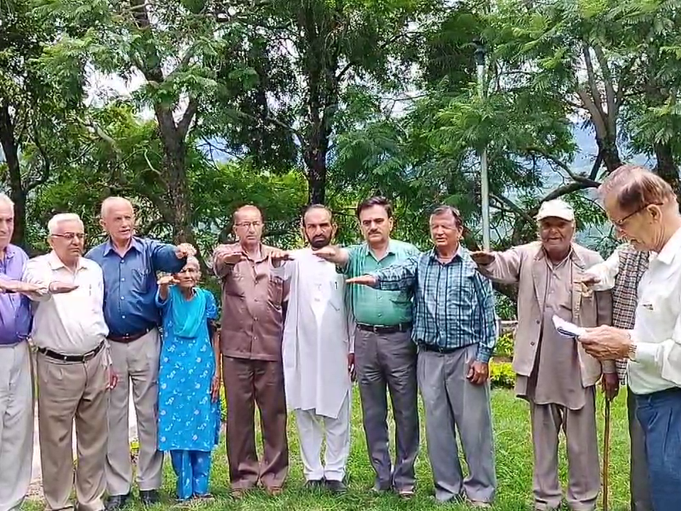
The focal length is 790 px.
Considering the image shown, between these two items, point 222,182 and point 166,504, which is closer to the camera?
point 166,504

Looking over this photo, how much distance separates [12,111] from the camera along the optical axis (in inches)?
355

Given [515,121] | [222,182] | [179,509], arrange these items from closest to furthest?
[179,509]
[515,121]
[222,182]

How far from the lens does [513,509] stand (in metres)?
3.85

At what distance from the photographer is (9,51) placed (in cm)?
816

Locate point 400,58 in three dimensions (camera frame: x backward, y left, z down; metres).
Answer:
(-8.88, -0.67, -2.21)

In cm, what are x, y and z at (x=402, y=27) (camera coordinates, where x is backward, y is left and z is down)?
(-874, -69, -252)

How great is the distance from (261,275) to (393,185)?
14.1 feet

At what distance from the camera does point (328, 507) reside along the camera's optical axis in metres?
3.91

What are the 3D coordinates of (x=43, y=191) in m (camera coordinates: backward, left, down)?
(-9.79, 3.74, -0.81)

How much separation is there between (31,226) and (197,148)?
240 cm

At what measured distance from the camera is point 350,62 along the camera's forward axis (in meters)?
8.67

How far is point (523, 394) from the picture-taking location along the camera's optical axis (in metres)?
3.80

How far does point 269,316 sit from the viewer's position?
4.08 metres

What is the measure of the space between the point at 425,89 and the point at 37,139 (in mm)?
4553

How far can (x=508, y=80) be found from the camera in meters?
8.20

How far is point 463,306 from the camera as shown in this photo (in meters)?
3.83

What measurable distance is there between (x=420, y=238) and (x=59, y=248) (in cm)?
536

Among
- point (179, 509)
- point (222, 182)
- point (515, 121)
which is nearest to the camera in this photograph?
point (179, 509)

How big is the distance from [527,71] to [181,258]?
521 cm

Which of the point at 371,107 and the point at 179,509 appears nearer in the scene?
the point at 179,509

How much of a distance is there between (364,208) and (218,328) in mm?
1043

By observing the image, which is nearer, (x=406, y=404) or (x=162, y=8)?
(x=406, y=404)
